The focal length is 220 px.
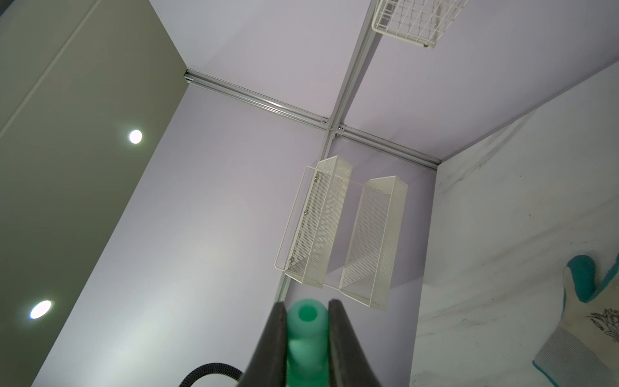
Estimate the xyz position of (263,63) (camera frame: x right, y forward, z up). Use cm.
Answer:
(-12.2, 62.2, 33.6)

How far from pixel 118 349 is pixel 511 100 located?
1130mm

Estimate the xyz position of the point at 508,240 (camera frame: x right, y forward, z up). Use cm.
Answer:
(39.9, 42.5, -9.5)

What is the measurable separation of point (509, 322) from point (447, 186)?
0.367 metres

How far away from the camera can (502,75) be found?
0.442 meters

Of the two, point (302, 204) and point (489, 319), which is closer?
point (489, 319)

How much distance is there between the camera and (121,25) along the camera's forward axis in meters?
0.507

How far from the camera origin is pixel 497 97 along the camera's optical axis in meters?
0.489

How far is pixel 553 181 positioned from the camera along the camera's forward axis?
1.242 ft

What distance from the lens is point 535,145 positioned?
429 millimetres

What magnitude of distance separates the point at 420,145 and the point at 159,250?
885mm

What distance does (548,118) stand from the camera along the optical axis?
42.0cm

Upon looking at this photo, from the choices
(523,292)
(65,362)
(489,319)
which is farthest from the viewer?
(65,362)

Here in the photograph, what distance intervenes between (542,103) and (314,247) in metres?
0.575

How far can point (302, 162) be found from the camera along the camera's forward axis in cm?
74.6

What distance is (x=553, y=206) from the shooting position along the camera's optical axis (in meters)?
0.367

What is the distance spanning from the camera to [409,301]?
2.211 ft

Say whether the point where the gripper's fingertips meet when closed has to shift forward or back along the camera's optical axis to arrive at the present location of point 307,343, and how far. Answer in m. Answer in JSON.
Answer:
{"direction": "back", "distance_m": 0.028}

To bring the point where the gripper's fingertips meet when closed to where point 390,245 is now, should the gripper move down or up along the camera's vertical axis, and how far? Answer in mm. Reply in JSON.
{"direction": "down", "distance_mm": 85}

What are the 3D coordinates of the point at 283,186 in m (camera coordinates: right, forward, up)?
(-0.075, 0.721, 0.006)

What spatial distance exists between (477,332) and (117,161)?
0.940 m

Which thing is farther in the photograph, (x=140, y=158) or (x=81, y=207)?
(x=140, y=158)

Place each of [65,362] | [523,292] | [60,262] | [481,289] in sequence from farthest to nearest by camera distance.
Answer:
[65,362] > [60,262] > [481,289] > [523,292]

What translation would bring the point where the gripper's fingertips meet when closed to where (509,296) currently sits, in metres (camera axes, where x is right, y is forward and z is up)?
(0.370, 0.299, -0.134)

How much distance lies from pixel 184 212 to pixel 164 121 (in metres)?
0.294

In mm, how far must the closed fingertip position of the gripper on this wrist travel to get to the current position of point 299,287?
601
